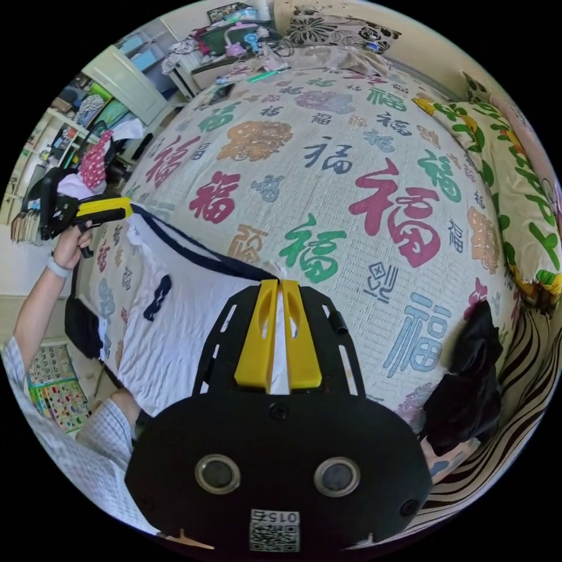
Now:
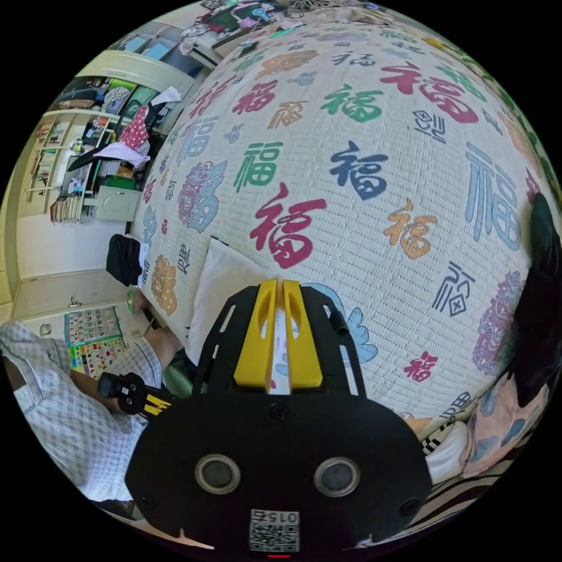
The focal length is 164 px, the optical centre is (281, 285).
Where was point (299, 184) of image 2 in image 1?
hidden
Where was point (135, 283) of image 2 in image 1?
[98, 355]
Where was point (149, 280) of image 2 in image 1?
[112, 355]
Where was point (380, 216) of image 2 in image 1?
hidden
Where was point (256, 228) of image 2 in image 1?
hidden
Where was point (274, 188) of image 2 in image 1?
hidden
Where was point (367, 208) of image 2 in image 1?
hidden
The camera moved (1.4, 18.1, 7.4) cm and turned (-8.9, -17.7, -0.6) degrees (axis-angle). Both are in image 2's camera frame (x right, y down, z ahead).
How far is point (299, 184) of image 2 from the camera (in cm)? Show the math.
Match in image 1: hidden, so can't triangulate
Depth by eye: about 19.3 cm
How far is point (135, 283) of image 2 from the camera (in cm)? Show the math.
Match in image 1: (98, 355)
Lens distortion: too large to triangulate
Depth by eye: about 45.1 cm
